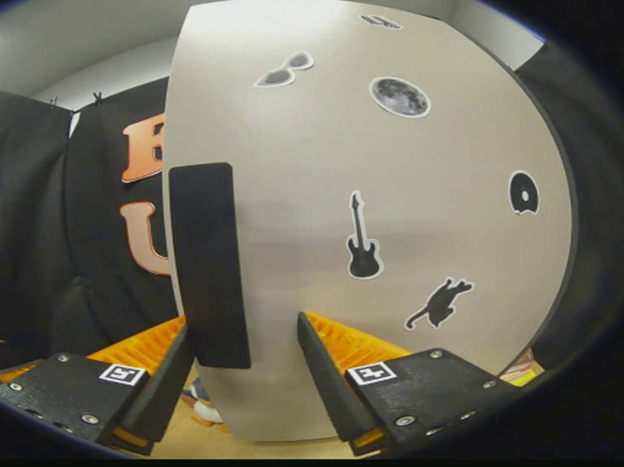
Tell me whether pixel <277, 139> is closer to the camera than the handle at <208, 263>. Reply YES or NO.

NO

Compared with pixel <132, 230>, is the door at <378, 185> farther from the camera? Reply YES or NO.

NO

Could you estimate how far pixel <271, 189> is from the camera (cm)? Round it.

14 cm

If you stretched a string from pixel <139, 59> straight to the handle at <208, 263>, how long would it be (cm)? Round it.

214 cm

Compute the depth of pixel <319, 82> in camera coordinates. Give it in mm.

146 mm

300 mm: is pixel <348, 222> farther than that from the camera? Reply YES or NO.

NO

